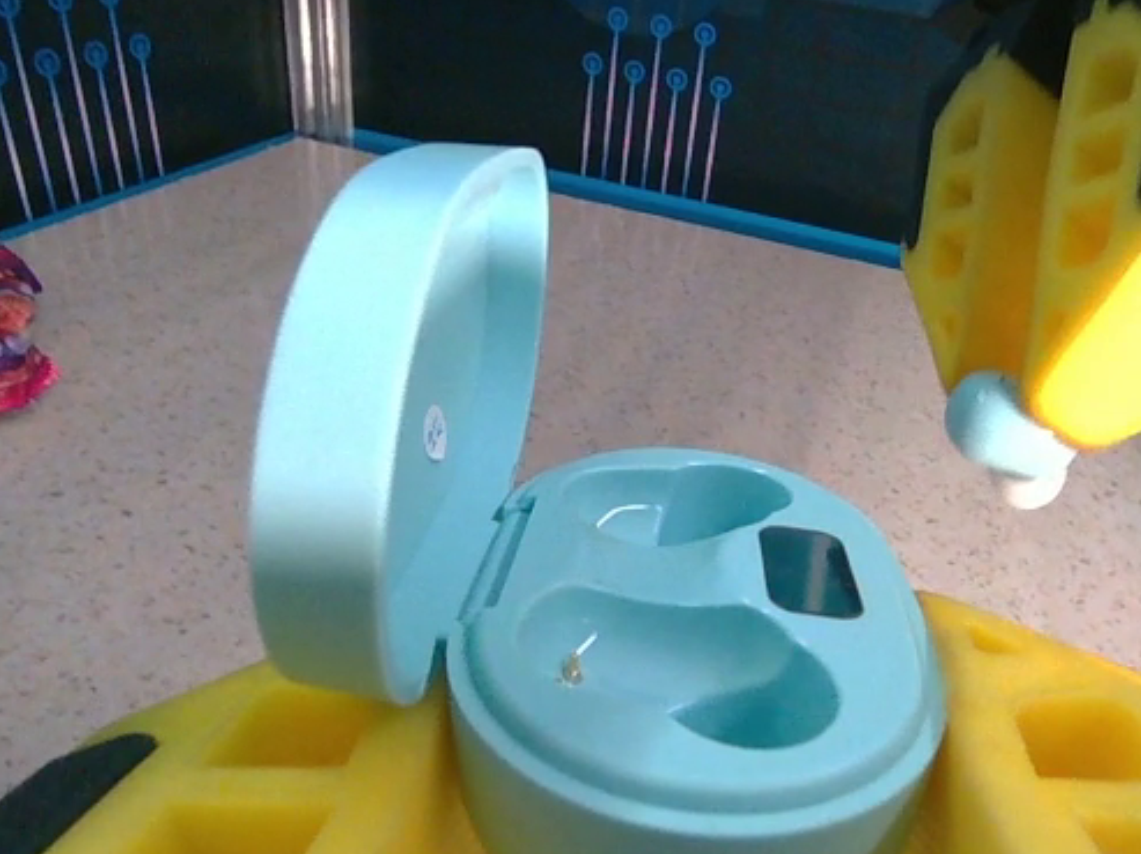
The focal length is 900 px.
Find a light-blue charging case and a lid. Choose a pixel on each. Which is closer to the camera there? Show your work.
Light-blue charging case: at (679, 642), depth ≈ 7.4 cm
Lid: at (396, 399), depth ≈ 5.0 cm
Depths: 5.0 < 7.4
Closer to the camera: lid
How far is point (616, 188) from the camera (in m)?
0.779
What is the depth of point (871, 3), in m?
0.665
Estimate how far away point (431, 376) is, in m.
0.079
